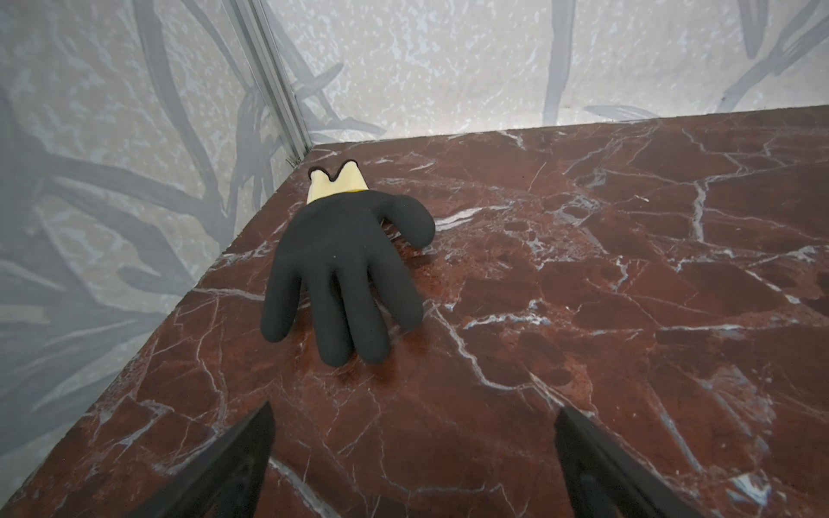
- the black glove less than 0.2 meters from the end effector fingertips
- yes
